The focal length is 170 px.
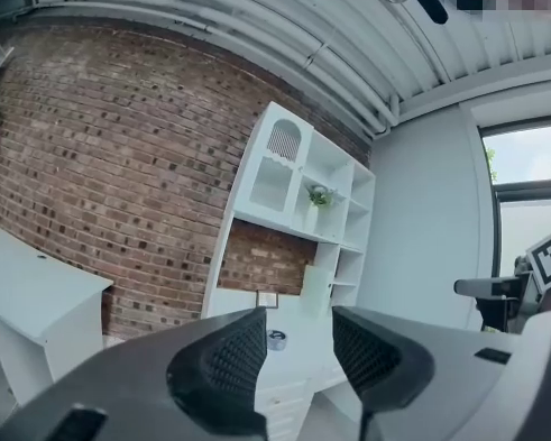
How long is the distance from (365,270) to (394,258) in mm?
315

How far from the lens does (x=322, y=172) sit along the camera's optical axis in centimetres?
128.5

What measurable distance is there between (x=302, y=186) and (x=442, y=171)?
1.25 metres

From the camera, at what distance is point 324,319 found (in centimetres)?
99.1

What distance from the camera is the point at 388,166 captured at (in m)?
1.51

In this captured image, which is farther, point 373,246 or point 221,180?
point 373,246

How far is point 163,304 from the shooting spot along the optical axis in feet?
2.88

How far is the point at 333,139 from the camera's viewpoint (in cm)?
150.8

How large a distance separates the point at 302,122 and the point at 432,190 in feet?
3.99

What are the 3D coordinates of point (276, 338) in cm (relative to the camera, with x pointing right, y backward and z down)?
(-0.7, -64.1, 50.4)

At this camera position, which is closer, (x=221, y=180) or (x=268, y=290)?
(x=221, y=180)

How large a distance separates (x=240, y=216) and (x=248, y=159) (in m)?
0.30

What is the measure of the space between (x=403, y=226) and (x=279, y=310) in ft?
4.08

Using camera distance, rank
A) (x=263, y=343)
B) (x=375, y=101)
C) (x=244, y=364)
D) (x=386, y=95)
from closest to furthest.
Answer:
(x=244, y=364), (x=263, y=343), (x=375, y=101), (x=386, y=95)

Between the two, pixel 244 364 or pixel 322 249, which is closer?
pixel 244 364

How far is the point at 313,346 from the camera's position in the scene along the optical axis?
26.95 inches

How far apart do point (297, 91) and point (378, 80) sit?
872 mm

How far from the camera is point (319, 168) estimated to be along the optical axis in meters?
1.27

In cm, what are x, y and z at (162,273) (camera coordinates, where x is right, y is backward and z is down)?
(-66.6, -89.2, 30.1)

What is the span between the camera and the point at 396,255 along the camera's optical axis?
122.7 cm

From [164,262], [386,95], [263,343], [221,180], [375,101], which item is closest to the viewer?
[263,343]

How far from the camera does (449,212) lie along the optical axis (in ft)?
3.00

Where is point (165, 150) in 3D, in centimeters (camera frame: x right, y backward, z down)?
(-67.4, -91.8, -41.7)
